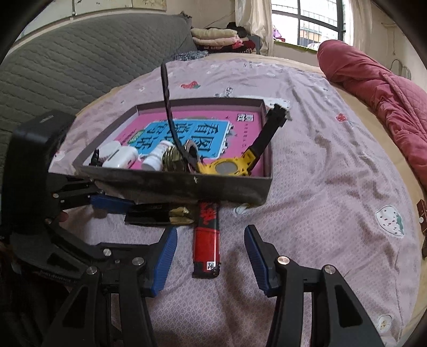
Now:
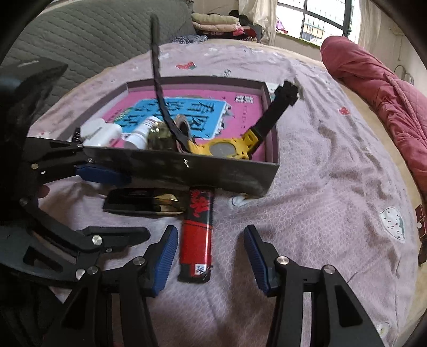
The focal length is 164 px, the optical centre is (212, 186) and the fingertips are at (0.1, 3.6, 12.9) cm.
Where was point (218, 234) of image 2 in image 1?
[225, 237]
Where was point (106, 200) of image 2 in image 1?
[126, 214]
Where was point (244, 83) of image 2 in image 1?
[244, 102]
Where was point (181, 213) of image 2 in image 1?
[192, 222]
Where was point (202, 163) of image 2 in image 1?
[208, 180]
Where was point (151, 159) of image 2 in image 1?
[165, 177]
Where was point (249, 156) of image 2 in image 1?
[249, 172]
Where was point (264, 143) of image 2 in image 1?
[263, 159]
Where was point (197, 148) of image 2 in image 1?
[204, 168]
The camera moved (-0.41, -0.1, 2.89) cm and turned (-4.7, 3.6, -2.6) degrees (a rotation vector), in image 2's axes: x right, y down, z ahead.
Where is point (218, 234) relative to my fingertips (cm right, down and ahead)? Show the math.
Match in image 1: (225, 237)
Lens distortion: too large to triangulate
Estimated depth ~ 12.3 cm
Right of the camera = (x - centre x) * depth / focal length = (218 - 212) * 12.3 / 164 = 0.5 cm
Down from the camera = (y - centre y) * depth / focal length = (234 - 186) * 12.3 / 164 = 3.6 cm
From the fingertips = (right, down, depth) - fingertips = (0.5, 3.6, 12.3) - (0.1, 3.6, 12.9) = (0.4, 0.0, -0.6) cm
Between the fingers? yes
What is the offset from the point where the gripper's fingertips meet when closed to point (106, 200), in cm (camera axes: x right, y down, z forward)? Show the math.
Match in image 1: (126, 214)
Lens distortion: too large to triangulate
Estimated depth ~ 13.9 cm
Right of the camera ~ -10.6 cm
Down from the camera ~ 1.4 cm
From the fingertips = (right, down, depth) - fingertips = (-10.6, 1.4, 13.9) - (0.1, 3.6, 12.9) = (-10.7, -2.2, 1.0) cm
Between the fingers? no
